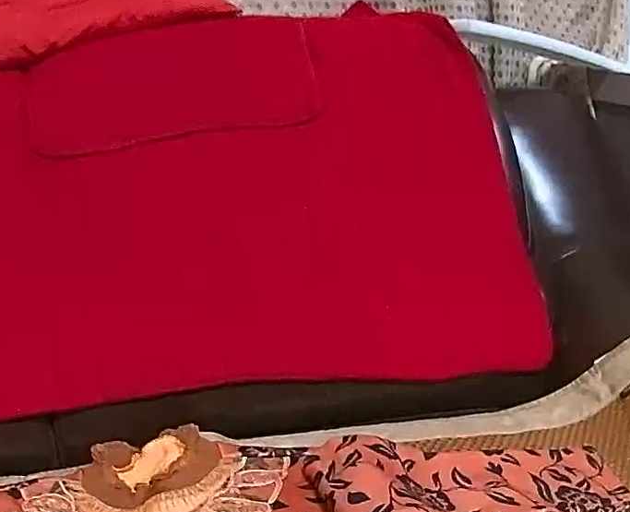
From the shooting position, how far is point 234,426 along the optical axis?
2.024 feet

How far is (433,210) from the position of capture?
73.9 cm

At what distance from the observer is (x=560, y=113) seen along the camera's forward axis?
3.105ft

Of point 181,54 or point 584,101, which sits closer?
point 181,54

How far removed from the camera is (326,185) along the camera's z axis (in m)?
0.711

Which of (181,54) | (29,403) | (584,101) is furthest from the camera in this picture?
(584,101)

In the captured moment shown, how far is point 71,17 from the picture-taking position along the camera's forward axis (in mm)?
738

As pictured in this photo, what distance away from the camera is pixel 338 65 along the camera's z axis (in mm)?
772

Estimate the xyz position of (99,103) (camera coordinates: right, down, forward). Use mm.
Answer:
(-261, -210, 694)

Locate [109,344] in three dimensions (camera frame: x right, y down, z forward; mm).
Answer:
(-229, 96, 606)

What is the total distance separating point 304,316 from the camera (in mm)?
659

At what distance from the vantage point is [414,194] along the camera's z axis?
29.06 inches

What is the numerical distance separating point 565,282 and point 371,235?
1.039 feet

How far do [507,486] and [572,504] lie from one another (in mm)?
67

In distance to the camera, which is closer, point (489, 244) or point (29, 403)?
point (29, 403)

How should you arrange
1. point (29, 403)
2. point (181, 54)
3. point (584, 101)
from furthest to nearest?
1. point (584, 101)
2. point (181, 54)
3. point (29, 403)

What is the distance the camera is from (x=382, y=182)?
731 millimetres

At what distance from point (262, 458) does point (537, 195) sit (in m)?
0.601

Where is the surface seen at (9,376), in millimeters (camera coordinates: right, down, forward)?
(-343, 127, 570)

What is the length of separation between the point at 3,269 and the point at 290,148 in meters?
0.379

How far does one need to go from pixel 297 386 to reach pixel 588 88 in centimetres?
82.4

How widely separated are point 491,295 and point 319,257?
232mm

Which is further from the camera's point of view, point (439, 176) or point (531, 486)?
point (439, 176)
